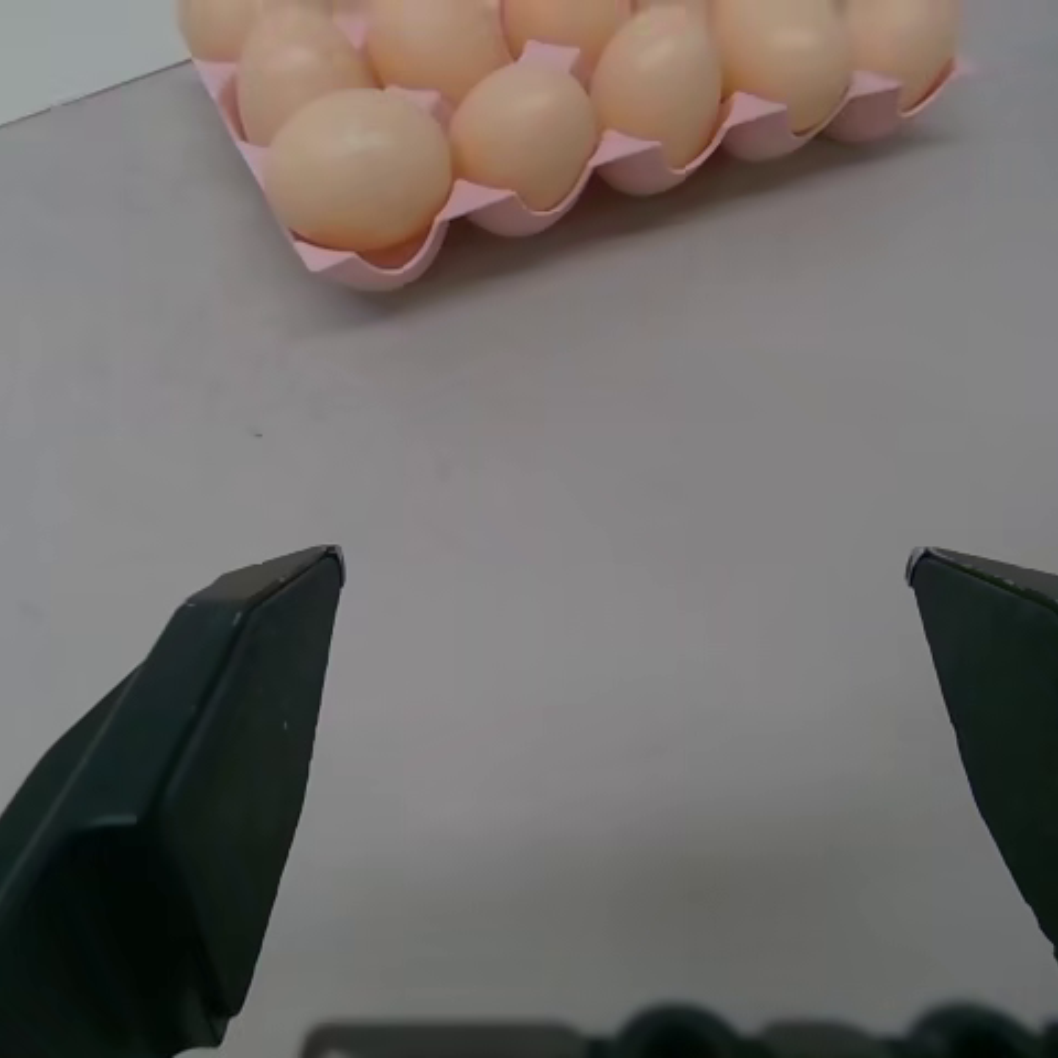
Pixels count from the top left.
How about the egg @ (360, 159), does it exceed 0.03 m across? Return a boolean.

true

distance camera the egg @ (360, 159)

about 0.221 m

